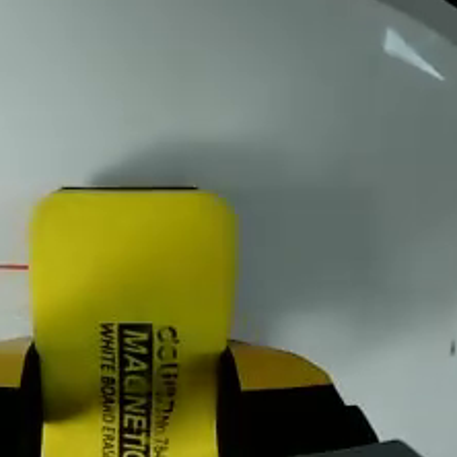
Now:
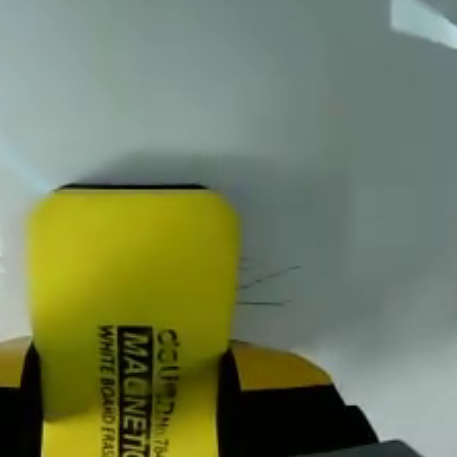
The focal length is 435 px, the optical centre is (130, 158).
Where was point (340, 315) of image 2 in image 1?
hidden
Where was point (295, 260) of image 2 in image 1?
hidden
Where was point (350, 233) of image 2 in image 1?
hidden
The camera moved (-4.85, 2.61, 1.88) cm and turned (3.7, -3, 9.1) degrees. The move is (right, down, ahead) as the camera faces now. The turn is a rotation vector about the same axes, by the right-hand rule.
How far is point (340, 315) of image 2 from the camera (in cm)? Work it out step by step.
Match in image 1: hidden, so can't triangulate
Depth ≈ 12.0 cm
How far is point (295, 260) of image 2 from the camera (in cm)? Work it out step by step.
Match in image 1: hidden, so can't triangulate
Depth ≈ 12.1 cm
